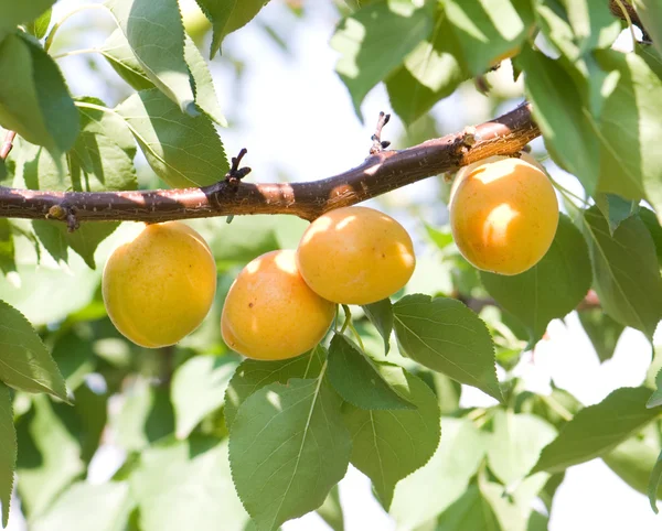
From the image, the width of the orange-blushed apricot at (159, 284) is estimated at 4.6 centimetres.
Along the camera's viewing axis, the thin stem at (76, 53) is 56.9 centimetres out.
